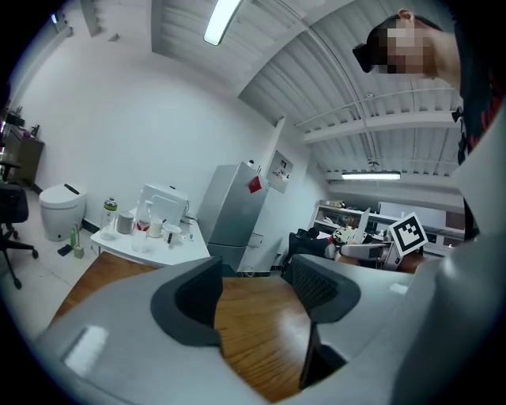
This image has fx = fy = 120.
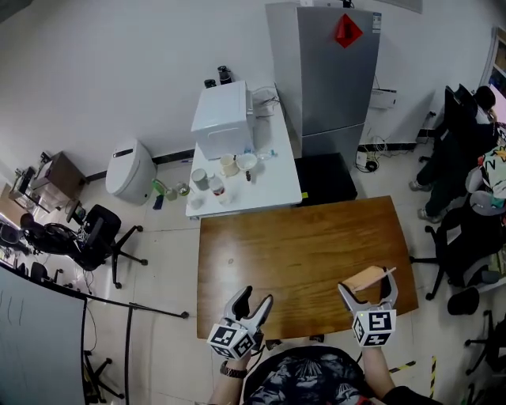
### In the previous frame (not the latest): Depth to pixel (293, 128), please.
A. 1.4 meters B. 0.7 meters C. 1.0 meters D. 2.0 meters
D

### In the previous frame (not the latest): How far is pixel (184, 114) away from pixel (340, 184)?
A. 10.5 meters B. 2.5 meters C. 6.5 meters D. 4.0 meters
D

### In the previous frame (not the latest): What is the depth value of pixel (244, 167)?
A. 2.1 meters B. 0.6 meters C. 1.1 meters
C

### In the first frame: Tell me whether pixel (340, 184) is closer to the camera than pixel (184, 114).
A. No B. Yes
A

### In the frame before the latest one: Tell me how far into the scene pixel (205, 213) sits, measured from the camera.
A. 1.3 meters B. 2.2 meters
A

